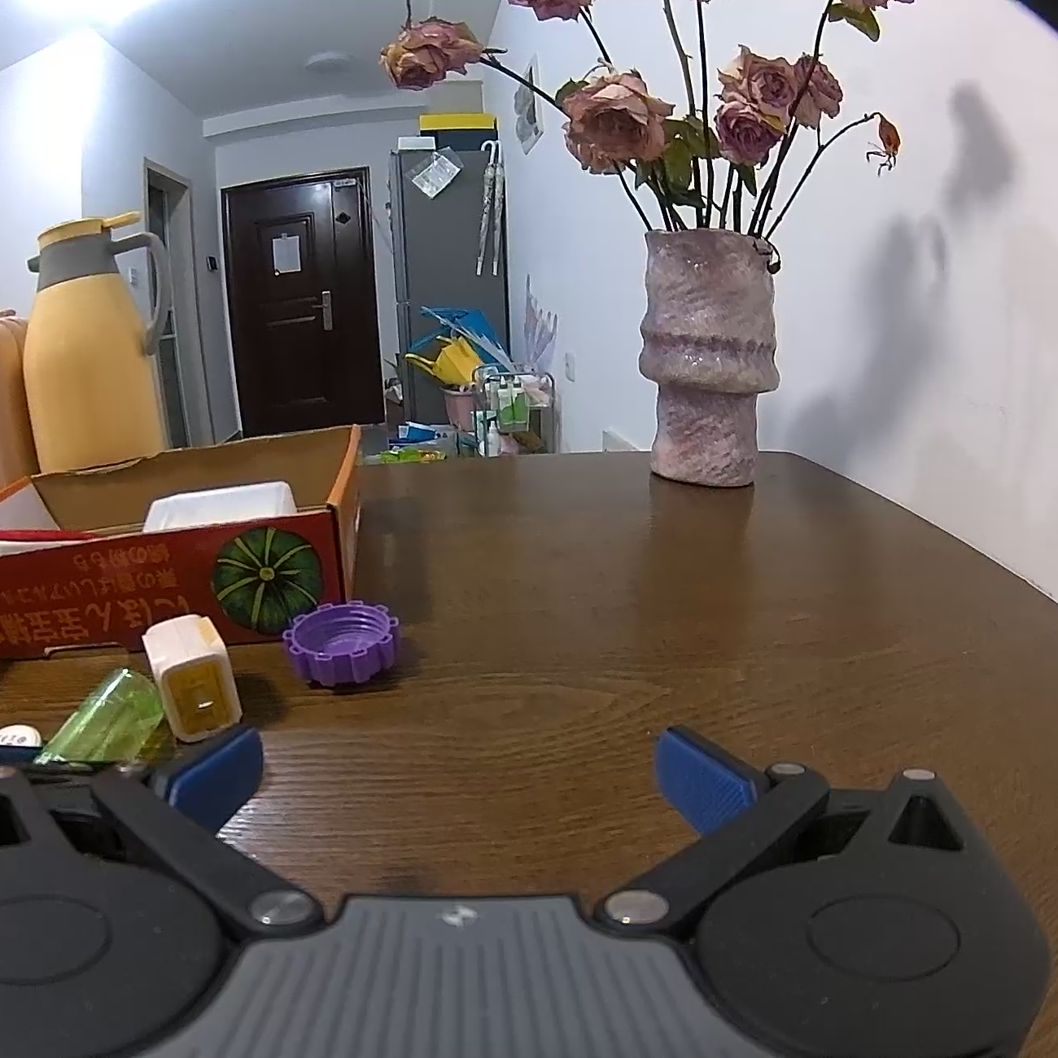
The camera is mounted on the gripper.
How much is the width of the purple cap seen at (362, 637)? Measure in meters.
Answer:
0.052 m
Which sits closer to the camera, the pink vase seen at (710, 325) or the purple cap seen at (362, 637), in this frame?
Answer:
The purple cap
